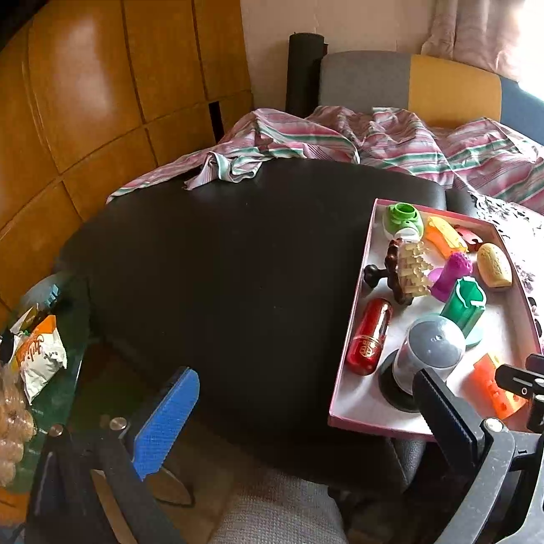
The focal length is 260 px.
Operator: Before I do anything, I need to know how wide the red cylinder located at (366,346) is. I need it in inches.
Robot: 1.0 inches.
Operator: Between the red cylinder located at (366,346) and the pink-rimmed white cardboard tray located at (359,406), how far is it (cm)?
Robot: 4.8 centimetres.
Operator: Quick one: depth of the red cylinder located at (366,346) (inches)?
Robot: 7.5 inches.
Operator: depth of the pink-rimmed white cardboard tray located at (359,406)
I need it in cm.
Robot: 18.2 centimetres.
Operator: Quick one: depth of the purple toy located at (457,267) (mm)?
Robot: 226 millimetres.
